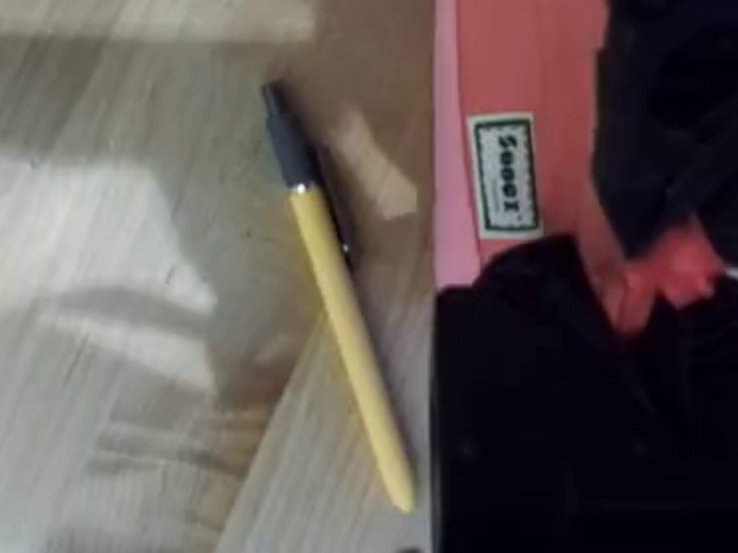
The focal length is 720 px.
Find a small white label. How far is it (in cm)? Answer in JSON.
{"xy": [502, 175], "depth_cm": 20.1}
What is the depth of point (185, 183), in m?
0.217
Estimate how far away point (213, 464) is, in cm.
22.3
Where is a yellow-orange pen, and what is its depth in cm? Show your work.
Position in the image: (342, 306)
Edge pixels: (277, 82), (413, 508)
Size in the image = sqrt((413 - 277)**2 + (508 - 82)**2) = 447 px
True size ~ 14.8 cm
Distance = focal length * true size / size in the image = 720 * 14.8 / 447 = 23.8 cm
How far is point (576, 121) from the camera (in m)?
0.179
